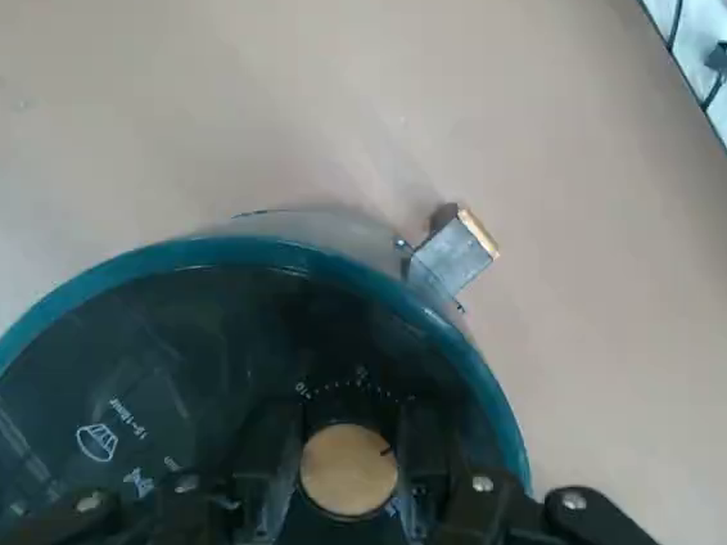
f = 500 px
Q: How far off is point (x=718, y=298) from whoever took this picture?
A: Estimated at 427mm.
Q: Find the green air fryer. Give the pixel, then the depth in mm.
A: (x=266, y=339), 168mm
